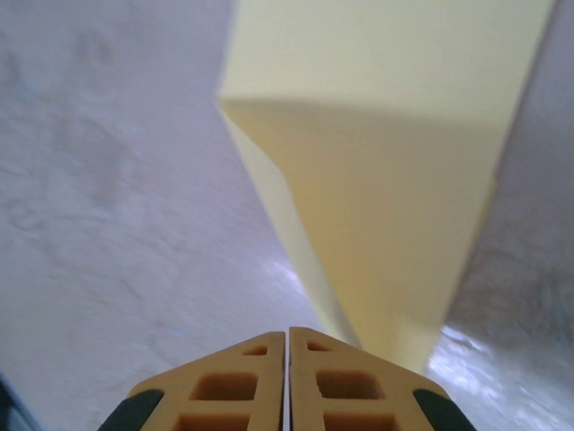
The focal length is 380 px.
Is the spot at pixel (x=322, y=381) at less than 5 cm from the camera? No.
